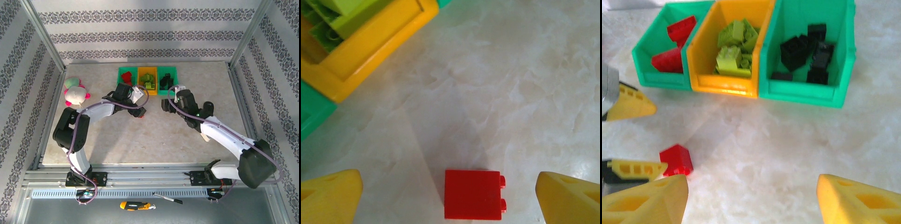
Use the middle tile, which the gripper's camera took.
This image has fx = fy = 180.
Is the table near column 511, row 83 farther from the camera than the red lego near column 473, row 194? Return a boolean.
true
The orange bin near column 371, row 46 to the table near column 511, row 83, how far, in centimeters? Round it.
about 13 centimeters
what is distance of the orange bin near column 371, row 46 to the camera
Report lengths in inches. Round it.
about 6 inches
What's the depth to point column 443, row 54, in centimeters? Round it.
about 19 centimeters
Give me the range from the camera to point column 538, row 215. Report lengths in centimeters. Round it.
about 15 centimeters
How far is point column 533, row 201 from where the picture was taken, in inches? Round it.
about 6 inches
